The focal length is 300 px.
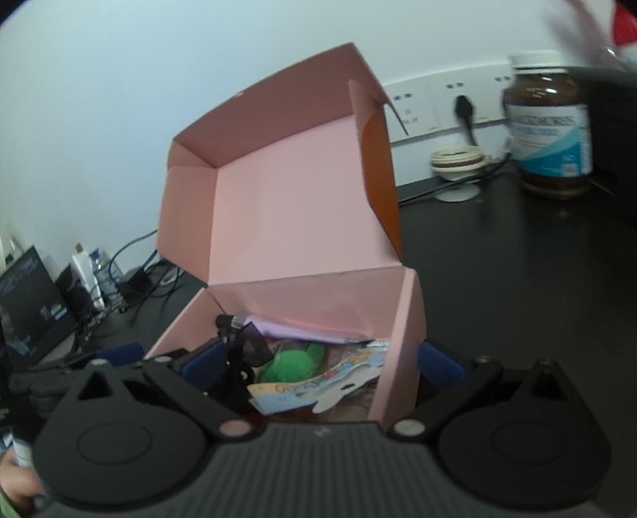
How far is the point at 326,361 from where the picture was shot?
17.5cm

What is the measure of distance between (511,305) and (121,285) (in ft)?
2.082

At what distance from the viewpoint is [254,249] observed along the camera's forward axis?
20.2 centimetres

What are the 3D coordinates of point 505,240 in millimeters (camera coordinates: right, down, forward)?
(172, -28, 232)

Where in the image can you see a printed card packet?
(318, 389)

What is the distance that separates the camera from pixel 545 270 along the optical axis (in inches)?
7.17

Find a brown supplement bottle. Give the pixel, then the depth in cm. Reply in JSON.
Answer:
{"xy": [549, 128], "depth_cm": 19.8}

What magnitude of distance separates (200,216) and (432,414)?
0.236 metres

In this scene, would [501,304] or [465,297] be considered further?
[465,297]

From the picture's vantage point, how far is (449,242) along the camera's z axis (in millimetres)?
265

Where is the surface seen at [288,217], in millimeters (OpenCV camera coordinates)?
(-21, -35, 192)

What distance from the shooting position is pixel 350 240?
0.168 m

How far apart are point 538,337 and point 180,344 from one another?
24.4cm

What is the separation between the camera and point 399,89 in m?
0.364

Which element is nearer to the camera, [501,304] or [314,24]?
[501,304]

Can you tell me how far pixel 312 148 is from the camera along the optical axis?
0.193 m

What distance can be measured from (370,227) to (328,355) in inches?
3.23

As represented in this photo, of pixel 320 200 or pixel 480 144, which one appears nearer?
pixel 320 200

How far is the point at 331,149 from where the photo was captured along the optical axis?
186mm
